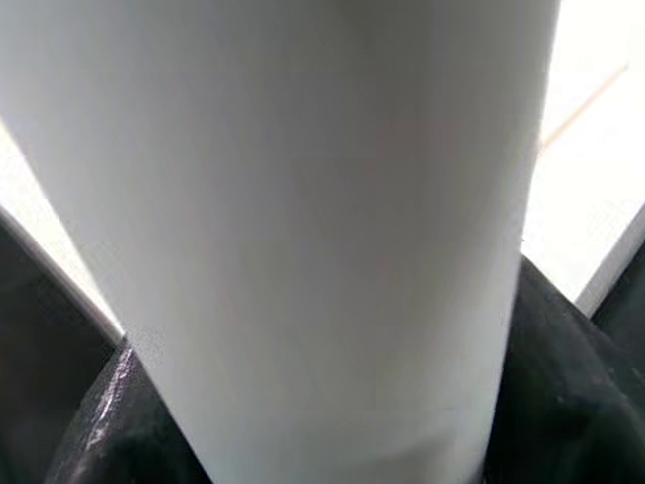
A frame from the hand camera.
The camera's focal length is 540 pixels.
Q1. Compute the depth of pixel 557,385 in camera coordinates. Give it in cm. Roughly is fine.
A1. About 6 cm

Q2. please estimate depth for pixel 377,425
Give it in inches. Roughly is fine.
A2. About 2 in

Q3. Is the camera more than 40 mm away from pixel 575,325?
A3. Yes

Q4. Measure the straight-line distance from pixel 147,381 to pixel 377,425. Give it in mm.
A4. About 27 mm

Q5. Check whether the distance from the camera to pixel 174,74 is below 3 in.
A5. Yes

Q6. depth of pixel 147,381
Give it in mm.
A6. About 62 mm

